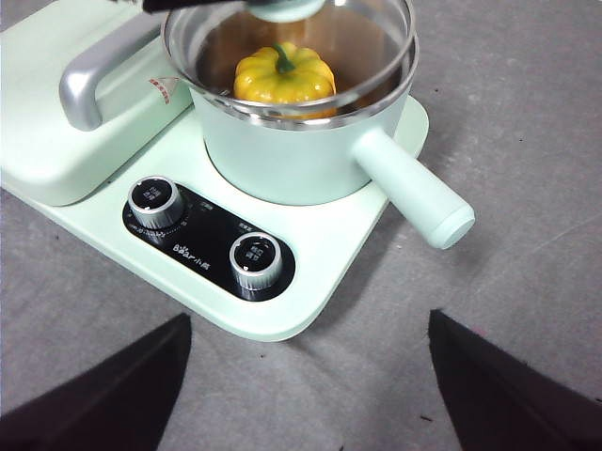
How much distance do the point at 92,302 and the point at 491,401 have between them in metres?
0.317

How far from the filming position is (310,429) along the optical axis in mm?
286

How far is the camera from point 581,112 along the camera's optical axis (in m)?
0.459

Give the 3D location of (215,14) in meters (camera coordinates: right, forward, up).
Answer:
(-0.067, 0.307, 0.151)

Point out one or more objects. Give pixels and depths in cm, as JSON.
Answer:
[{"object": "steamer", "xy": [302, 151], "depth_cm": 26.3}, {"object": "pumpkin", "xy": [283, 77], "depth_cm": 31.5}]

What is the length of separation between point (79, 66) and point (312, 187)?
0.176m

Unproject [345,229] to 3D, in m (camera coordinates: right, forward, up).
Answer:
(0.027, 0.306, -0.004)

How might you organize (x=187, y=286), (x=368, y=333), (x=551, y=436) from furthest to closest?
(x=368, y=333), (x=187, y=286), (x=551, y=436)

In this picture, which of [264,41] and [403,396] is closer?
[403,396]

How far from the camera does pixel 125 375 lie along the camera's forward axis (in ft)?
0.285

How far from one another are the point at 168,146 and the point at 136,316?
0.136 m

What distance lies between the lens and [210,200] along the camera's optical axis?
12.49 inches

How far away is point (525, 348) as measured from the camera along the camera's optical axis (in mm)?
320

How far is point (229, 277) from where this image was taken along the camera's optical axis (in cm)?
28.1

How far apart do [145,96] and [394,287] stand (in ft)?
0.807

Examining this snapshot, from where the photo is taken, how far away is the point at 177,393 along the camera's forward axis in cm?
11.4

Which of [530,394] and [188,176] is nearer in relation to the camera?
[530,394]

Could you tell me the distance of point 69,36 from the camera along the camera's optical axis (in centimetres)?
36.1
